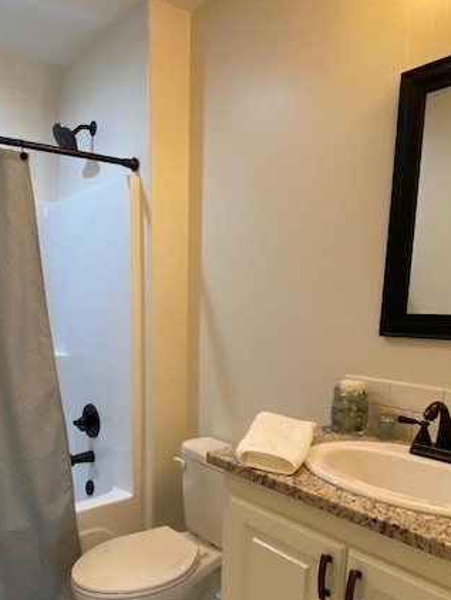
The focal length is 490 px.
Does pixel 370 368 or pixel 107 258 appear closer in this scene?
pixel 370 368

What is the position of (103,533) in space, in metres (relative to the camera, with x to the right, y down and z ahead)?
(-0.53, 1.02, 1.95)

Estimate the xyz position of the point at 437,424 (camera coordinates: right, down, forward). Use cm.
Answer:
(57, 35, 139)

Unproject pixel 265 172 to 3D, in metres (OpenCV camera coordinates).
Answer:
(0.12, -0.42, 1.89)

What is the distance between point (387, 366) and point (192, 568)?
0.90 m

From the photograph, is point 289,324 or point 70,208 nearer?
point 289,324

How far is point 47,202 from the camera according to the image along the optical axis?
259 centimetres

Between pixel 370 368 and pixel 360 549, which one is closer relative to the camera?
pixel 360 549

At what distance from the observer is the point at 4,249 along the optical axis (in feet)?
5.80

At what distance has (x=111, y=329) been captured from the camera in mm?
2162

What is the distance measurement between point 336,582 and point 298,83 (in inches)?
59.5

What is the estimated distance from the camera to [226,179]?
2.02m

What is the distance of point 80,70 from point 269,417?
1950mm

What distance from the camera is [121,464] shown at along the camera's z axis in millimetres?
2113

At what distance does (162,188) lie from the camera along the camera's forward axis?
2.10 meters

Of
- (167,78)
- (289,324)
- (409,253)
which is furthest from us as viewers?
(167,78)

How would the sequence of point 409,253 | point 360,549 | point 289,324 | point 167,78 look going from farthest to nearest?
point 167,78, point 289,324, point 409,253, point 360,549

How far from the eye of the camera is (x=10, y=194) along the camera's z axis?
1.80 metres

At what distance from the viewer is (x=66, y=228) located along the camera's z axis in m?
2.42

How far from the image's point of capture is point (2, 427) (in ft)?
5.58

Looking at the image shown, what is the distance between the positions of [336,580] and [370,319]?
825 mm

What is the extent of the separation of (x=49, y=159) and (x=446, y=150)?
186 centimetres

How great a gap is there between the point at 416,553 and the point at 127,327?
1.48 meters
